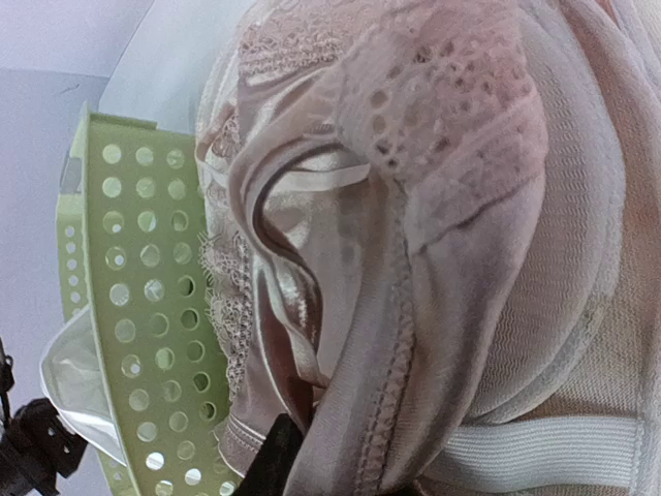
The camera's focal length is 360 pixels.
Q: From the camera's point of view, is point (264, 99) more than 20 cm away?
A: No
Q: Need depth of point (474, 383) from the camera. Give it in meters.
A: 0.063 m
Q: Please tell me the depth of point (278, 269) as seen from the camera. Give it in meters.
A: 0.088 m
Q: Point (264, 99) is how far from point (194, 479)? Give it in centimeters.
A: 16.2 cm
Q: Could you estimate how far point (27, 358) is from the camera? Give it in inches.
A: 16.5 in
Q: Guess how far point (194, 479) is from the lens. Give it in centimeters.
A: 13.5 cm
